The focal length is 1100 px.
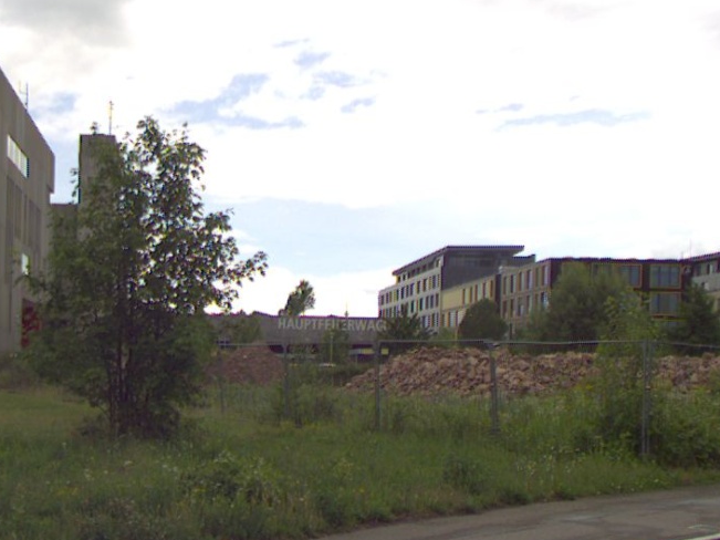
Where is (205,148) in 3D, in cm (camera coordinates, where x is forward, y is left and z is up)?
(1869, 264, 199)

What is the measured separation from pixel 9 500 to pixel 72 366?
8618 mm

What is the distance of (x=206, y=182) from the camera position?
18.5m

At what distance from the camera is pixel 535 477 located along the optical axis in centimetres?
1376

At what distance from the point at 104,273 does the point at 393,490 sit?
668cm

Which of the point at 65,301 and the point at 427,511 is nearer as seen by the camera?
the point at 427,511

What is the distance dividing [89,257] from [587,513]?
8.55 meters

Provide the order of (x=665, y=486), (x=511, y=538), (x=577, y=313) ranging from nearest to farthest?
1. (x=511, y=538)
2. (x=665, y=486)
3. (x=577, y=313)

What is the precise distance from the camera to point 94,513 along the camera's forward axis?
9166 millimetres

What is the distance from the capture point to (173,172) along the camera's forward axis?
18.2 metres

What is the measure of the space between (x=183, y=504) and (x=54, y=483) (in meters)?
1.91

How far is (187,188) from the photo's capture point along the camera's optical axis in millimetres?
17693

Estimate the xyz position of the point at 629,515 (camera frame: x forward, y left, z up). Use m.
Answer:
(12.17, -2.78, -2.51)

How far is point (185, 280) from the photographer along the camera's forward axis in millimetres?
18118

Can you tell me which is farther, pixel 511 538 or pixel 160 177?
pixel 160 177

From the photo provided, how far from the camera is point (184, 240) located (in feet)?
62.6

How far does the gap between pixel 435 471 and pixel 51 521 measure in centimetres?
683

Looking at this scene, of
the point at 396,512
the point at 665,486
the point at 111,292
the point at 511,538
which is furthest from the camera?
the point at 111,292

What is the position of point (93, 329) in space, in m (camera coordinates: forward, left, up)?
(17.23, 4.27, -0.89)

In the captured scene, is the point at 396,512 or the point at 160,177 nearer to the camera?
the point at 396,512

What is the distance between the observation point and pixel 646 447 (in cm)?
1687

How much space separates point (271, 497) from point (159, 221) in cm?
860

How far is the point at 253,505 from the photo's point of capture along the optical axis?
9.77 meters
